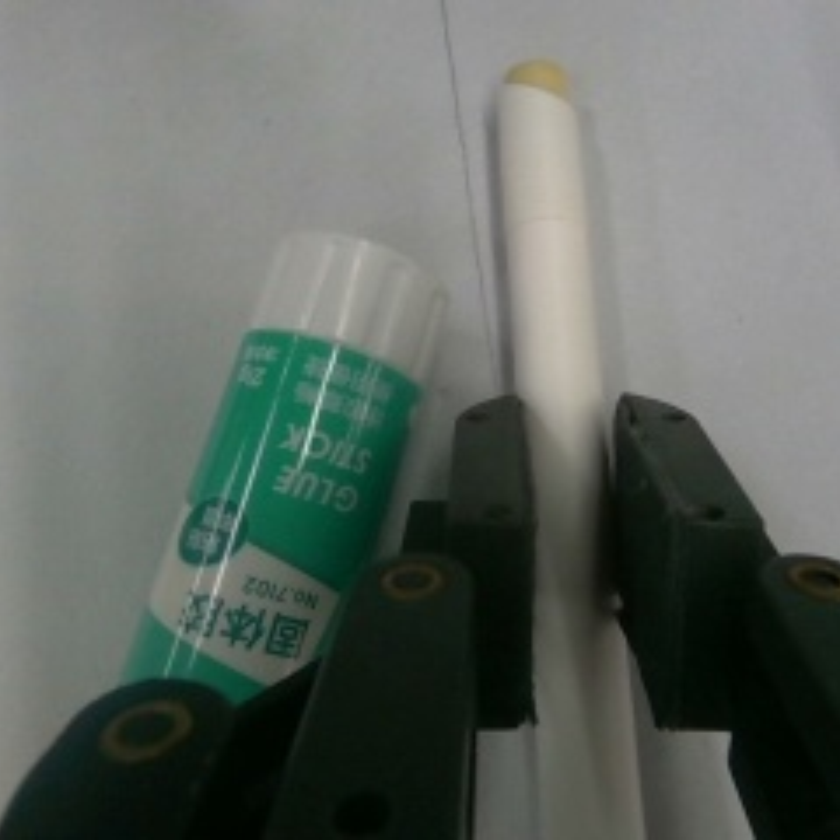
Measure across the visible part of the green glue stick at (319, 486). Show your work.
Actual span: about 2.3 cm
Edges: (207, 446), (385, 510)
Span in pixels = sqrt((385 - 207)^2 + (510 - 446)^2) = 189 px
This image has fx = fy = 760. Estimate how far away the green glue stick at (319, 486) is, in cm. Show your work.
Distance = focal length * actual span / span in pixels = 760 * 2.3 / 189 = 9.2 cm
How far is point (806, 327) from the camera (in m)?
0.119
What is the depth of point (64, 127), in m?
0.126
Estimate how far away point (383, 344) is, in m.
0.094
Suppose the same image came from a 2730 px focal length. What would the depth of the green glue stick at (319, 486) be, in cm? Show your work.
Distance = focal length * actual span / span in pixels = 2730 * 2.3 / 189 = 33.2 cm
